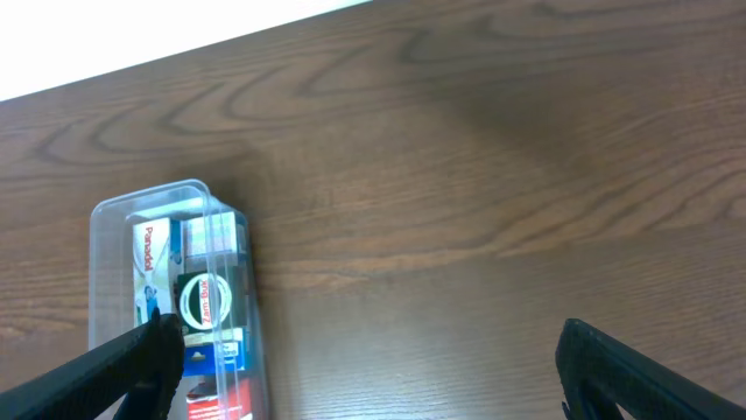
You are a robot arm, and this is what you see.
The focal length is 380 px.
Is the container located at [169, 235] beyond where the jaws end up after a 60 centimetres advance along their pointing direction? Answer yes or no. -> no
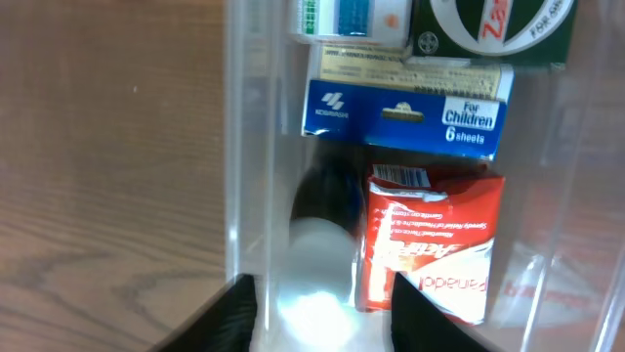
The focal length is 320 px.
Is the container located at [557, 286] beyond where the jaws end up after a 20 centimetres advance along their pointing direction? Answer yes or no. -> no
